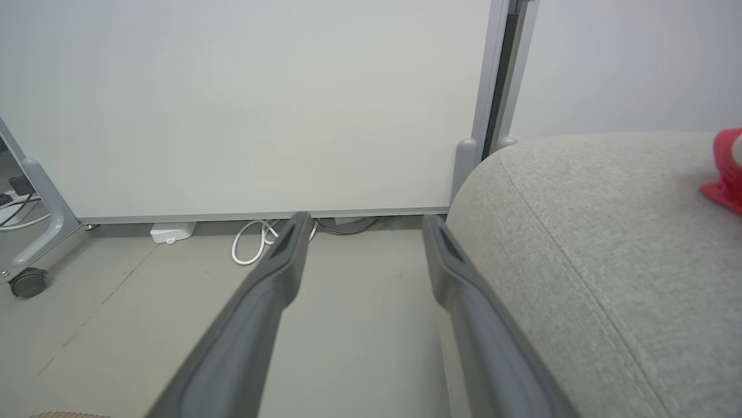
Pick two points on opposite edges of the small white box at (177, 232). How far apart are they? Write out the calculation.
Actual size ≈ 9.8 cm
Edges: (151, 233), (192, 232)
Size in the image = √((192 − 151)² + (233 − 232)²) = 41 px
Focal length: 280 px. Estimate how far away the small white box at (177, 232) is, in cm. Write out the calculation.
Distance = focal length × actual size / size in the image = 280 × 9.8 / 41 = 66.9 cm
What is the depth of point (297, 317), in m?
0.523
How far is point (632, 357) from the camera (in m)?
0.113
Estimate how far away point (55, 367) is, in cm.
44.9
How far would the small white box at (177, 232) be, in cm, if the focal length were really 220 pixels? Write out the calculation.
Distance = focal length × actual size / size in the image = 220 × 9.8 / 41 = 52.6 cm
